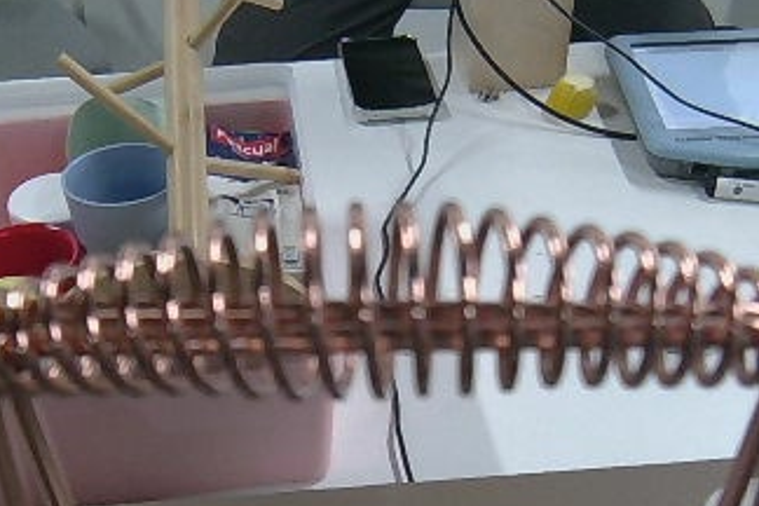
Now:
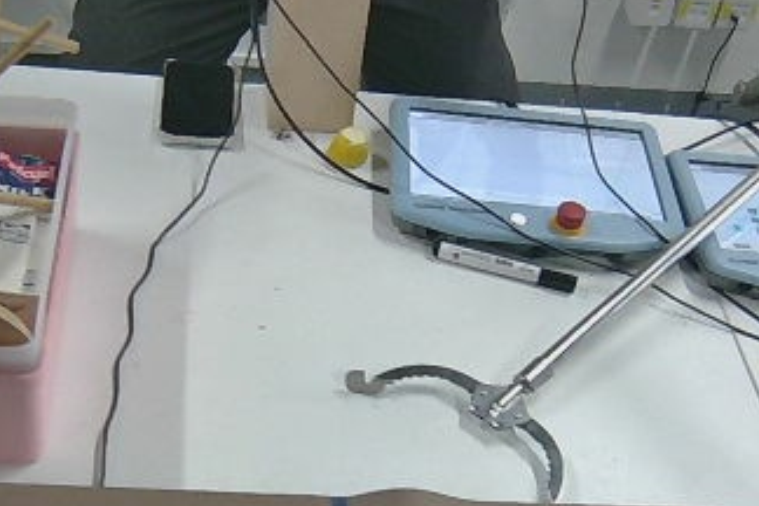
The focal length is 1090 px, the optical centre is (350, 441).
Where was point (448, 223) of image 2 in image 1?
[722, 154]
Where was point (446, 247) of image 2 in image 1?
[724, 182]
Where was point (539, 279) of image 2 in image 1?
out of view
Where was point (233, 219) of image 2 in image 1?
[465, 186]
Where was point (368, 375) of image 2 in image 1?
hidden
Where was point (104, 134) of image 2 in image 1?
hidden
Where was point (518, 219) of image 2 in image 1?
out of view
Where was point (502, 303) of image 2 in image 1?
out of view
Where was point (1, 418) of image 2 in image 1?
[288, 420]
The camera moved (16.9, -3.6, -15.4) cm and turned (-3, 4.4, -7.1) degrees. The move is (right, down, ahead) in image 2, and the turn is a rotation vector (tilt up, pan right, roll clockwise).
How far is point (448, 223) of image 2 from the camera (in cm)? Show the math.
Match in image 1: (722, 154)
Lens distortion: small
Without the rotation = (722, 154) rotated by (3, -4.4, 7.1) degrees = (671, 143)
Disparity in x = 671 − 448 = 223 px
Pixels from centre = 671 − 350 = 321 px
Depth = (focal length × move right − pixels from centre × move ahead) ÷ disparity = (1090 × 16.9 − 321 × (-15.4)) ÷ 223 = (18421 − (-4943.4)) ÷ 223 = 23364.4 ÷ 223 = 104.8 cm
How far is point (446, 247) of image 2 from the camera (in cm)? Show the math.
Match in image 1: (724, 182)
Lens distortion: small
Without the rotation = (724, 182) rotated by (3, -4.4, 7.1) degrees = (669, 171)
Disparity in x = 669 − 446 = 223 px
Pixels from centre = 669 − 350 = 319 px
Depth = (focal length × move right − pixels from centre × move ahead) ÷ disparity = (1090 × 16.9 − 319 × (-15.4)) ÷ 223 = (18421 − (-4912.6)) ÷ 223 = 23333.6 ÷ 223 = 104.6 cm
